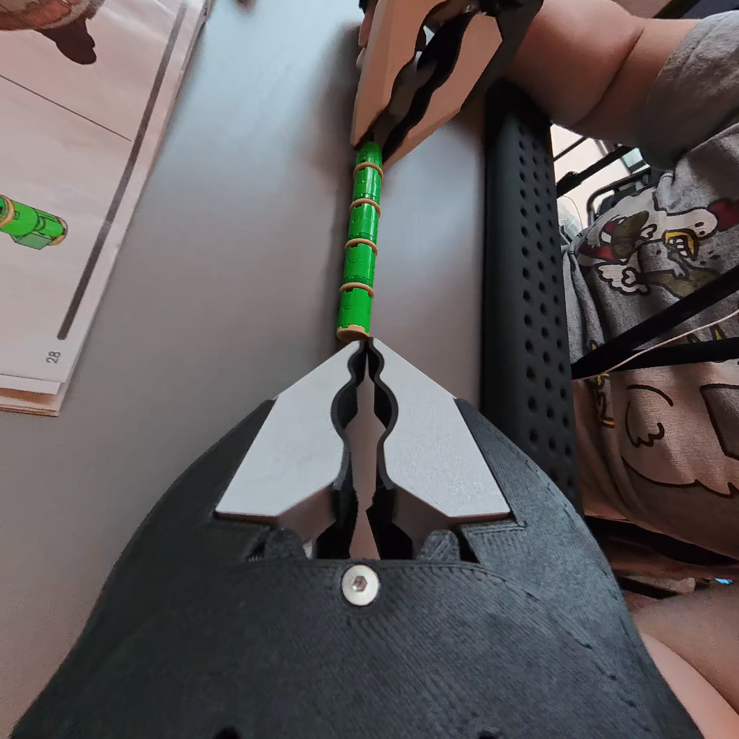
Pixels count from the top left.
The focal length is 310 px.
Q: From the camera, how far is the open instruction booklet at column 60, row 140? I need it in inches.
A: 4.2
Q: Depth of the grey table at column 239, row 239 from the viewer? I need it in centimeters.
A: 13.8
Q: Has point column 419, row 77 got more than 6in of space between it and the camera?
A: Yes.
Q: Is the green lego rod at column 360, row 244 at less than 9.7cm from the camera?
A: No.
